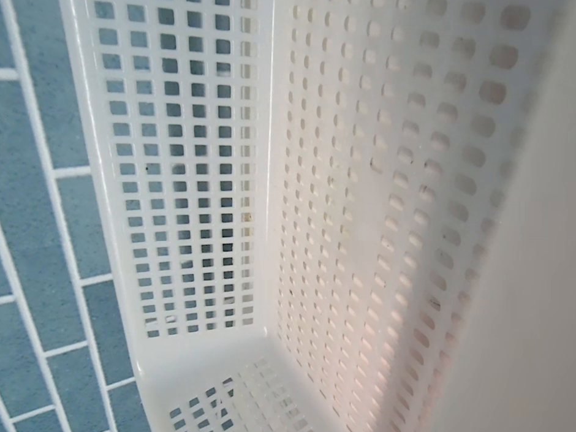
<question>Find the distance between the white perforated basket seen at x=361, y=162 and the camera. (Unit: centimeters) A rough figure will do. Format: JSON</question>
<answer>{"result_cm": 22}</answer>
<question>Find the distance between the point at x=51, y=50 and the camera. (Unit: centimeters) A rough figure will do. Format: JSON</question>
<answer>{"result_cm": 31}</answer>
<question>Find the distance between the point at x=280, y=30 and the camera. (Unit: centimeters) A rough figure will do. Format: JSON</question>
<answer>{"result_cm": 27}</answer>
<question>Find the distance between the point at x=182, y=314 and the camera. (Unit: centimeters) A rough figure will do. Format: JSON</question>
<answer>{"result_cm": 32}</answer>
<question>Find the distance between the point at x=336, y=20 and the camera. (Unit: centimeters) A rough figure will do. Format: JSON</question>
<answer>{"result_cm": 22}</answer>
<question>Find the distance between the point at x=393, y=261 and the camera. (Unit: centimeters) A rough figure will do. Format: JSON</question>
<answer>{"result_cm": 21}</answer>
